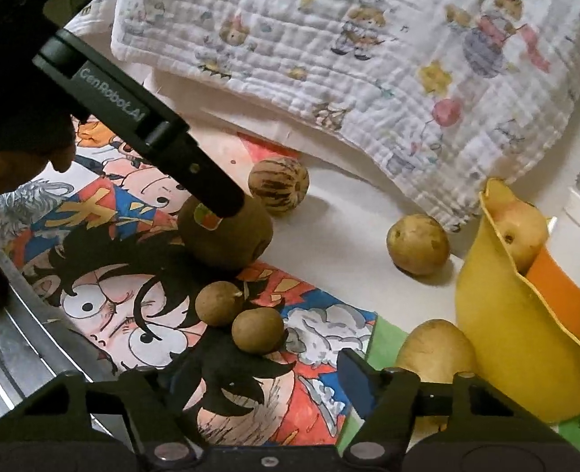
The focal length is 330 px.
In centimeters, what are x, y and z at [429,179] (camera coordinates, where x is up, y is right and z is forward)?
(5.3, 12.5, 28.1)

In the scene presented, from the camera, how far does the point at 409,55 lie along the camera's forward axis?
242 mm

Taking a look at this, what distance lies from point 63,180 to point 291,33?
9.90 inches

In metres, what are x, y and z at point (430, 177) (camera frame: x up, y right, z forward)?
(0.054, 0.126, 0.279)

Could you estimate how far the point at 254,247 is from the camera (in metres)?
0.216

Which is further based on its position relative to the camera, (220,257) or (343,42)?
(343,42)

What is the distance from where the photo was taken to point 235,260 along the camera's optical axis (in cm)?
21.3

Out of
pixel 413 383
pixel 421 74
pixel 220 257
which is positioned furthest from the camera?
pixel 421 74

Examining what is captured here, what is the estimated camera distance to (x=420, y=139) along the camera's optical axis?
0.269 metres

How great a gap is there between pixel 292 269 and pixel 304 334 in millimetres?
59

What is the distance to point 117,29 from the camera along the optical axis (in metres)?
0.272

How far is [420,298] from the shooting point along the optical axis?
266 mm

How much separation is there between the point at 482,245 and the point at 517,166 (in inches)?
4.05

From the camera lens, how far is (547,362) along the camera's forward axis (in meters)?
0.142

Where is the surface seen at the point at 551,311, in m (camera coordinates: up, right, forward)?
(-0.034, 0.137, 0.131)

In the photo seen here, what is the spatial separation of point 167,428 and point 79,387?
31mm

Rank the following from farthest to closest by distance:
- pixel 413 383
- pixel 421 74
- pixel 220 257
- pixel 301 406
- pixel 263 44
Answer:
pixel 263 44, pixel 421 74, pixel 220 257, pixel 301 406, pixel 413 383

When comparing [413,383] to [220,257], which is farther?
[220,257]

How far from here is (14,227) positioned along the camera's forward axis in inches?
7.91

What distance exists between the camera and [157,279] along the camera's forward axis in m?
0.206

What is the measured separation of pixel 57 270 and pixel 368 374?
0.206 meters

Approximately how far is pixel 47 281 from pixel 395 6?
0.341m

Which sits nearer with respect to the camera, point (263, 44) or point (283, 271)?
point (283, 271)
